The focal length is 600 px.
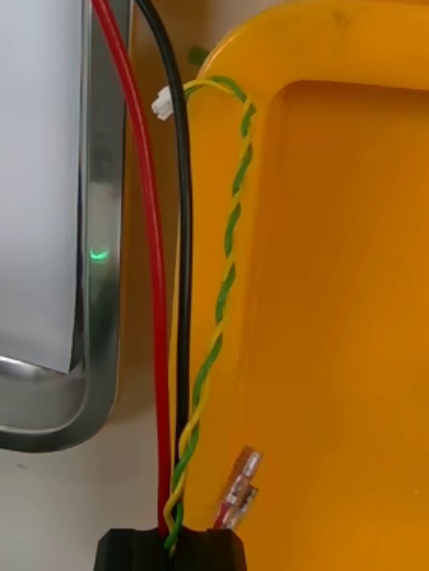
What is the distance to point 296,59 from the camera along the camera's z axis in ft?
0.371

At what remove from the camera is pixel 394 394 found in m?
0.223

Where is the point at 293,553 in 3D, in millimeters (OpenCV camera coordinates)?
(34, 116, 266)

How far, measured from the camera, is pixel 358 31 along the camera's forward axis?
11.0 cm

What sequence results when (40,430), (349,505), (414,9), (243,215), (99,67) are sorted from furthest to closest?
(349,505) > (40,430) > (99,67) > (243,215) > (414,9)

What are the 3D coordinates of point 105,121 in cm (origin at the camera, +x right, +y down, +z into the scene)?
(-3.2, -4.8, 17.3)

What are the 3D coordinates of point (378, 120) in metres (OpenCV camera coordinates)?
(0.049, -0.050, 0.181)

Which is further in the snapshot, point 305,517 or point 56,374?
point 305,517

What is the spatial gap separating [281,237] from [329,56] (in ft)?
0.305

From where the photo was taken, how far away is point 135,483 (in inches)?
10.47

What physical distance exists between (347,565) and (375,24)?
9.08 inches

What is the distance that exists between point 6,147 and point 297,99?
0.319 ft

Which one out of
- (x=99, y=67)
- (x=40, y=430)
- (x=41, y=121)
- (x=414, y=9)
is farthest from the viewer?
(x=40, y=430)

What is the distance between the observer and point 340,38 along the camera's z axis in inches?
4.35

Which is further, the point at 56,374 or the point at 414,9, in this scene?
the point at 56,374

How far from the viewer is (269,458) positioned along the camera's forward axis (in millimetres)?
244

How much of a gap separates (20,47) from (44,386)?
4.84 inches

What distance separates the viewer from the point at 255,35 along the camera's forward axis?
0.112 metres

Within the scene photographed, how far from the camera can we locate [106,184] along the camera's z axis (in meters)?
0.179

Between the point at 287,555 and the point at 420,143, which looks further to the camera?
the point at 287,555

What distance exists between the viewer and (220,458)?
6.50 inches

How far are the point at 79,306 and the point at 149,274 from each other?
29 millimetres

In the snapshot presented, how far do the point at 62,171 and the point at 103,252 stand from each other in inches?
1.36
